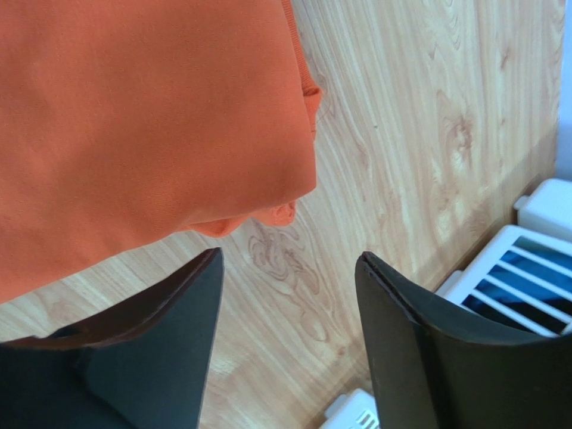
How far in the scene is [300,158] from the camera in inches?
6.90

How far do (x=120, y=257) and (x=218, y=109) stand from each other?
0.092 metres

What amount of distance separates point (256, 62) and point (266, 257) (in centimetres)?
12.6

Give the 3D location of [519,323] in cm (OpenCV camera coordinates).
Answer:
(19.7, 9.2, 31.9)

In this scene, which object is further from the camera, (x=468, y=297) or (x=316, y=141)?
(x=468, y=297)

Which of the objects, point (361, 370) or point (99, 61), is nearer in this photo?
point (99, 61)

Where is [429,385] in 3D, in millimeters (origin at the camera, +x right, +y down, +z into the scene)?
(26, 31, 70)

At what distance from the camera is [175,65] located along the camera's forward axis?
0.147m

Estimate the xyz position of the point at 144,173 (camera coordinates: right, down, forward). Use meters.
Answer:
(-0.056, -0.017, 0.154)

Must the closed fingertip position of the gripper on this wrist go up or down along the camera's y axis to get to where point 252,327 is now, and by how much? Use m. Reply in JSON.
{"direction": "down", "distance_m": 0.060}

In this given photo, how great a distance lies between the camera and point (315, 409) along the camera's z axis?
0.345 m

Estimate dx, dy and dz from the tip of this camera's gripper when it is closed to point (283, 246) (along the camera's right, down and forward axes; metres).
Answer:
(-0.002, 0.004, 0.101)

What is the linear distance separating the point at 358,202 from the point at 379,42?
0.347 feet

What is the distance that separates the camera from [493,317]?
33.2 cm

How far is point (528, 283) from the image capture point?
0.337 m

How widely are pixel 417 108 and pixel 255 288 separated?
0.170 m

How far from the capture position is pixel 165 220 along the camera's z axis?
0.162 metres

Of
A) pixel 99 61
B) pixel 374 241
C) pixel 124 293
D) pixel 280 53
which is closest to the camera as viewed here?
pixel 99 61

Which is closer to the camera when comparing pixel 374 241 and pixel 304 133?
pixel 304 133

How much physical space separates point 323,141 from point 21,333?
0.187 meters

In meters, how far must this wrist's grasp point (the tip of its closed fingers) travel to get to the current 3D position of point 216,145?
0.056

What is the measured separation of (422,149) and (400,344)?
0.233m

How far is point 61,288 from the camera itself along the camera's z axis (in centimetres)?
18.1

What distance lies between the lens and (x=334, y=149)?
0.244 metres

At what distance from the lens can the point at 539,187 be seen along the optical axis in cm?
40.5

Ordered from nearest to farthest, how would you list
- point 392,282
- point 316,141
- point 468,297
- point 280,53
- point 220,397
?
point 392,282 < point 280,53 < point 316,141 < point 220,397 < point 468,297

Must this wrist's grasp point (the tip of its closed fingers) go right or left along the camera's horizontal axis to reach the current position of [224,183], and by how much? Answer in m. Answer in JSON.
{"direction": "left", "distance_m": 0.027}
